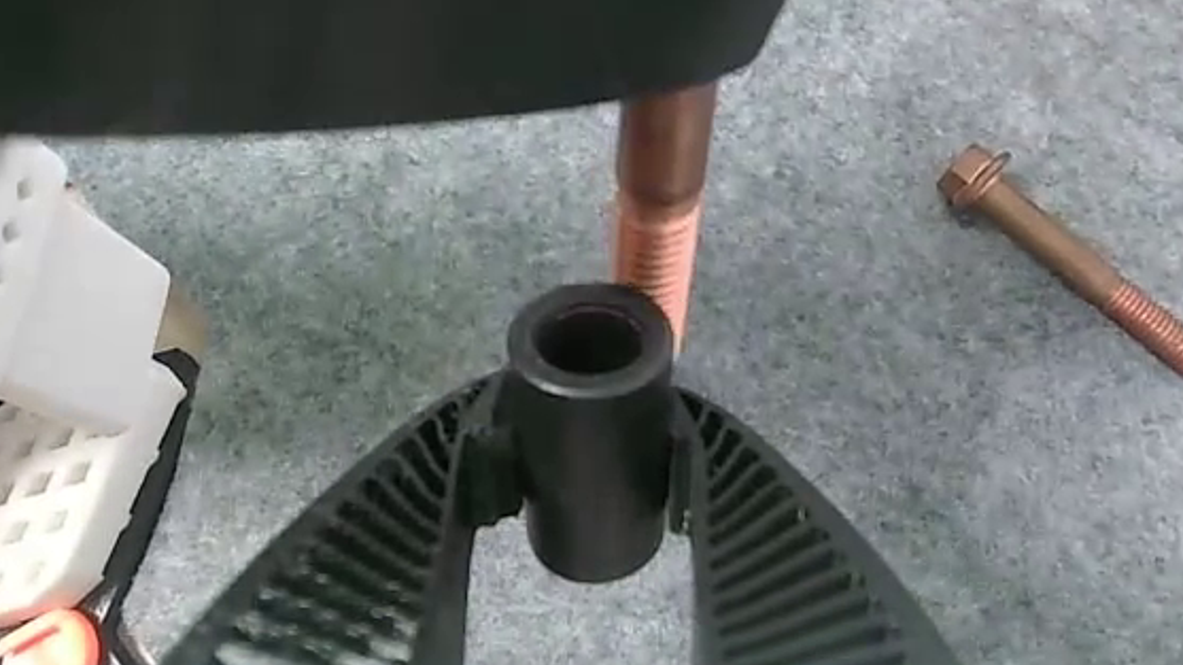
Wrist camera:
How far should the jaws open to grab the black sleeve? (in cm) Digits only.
2.2
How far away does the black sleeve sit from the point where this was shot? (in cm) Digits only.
10.6
